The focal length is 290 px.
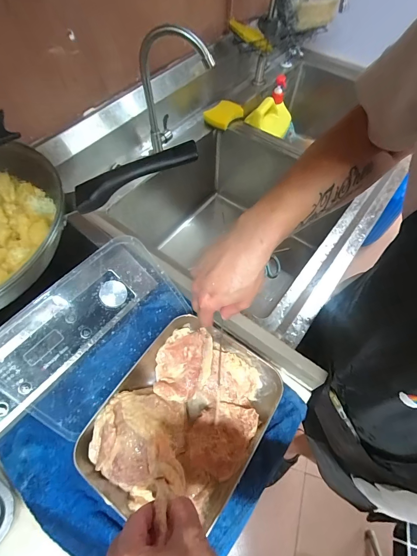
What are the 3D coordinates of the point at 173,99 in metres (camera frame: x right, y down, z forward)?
(-0.095, -0.489, 0.808)

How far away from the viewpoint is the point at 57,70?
0.614 m

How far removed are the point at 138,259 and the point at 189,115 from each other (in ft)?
2.004

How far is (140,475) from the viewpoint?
1.221ft

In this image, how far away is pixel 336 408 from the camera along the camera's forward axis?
394mm

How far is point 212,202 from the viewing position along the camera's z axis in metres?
1.075

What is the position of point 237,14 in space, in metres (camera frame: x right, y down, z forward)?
(0.090, -0.808, 0.904)

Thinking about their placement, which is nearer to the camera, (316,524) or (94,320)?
(94,320)

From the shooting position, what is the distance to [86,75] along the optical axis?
66.6 centimetres

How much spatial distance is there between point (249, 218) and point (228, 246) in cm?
3.9

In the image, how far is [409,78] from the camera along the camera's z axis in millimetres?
259

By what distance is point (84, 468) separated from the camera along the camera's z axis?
38.0 centimetres

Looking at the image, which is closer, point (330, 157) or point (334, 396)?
point (330, 157)

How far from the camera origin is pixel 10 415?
1.259ft

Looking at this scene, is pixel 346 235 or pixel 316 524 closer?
pixel 346 235

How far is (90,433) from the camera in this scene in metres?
0.397

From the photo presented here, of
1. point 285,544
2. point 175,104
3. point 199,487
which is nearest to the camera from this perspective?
point 199,487

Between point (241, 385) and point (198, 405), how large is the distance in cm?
7.2

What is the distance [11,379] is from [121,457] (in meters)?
0.176

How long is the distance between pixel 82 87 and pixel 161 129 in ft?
0.642

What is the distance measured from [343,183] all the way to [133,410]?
15.52 inches

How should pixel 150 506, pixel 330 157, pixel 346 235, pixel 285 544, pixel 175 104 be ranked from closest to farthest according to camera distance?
pixel 150 506 → pixel 330 157 → pixel 346 235 → pixel 175 104 → pixel 285 544

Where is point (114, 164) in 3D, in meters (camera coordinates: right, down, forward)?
(-0.238, -0.290, 0.748)
